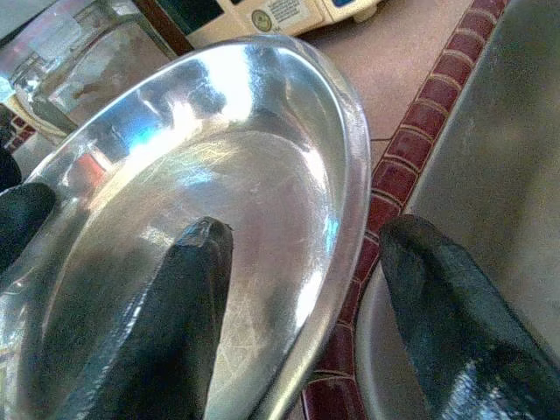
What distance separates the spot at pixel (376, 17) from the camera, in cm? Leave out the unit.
26.7

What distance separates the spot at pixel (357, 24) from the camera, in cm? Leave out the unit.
28.2

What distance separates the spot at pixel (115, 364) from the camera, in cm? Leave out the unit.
5.4

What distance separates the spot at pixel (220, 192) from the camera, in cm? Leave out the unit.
16.5

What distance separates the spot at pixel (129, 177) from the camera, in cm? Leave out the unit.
20.1

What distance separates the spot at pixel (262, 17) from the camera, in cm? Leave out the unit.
28.1

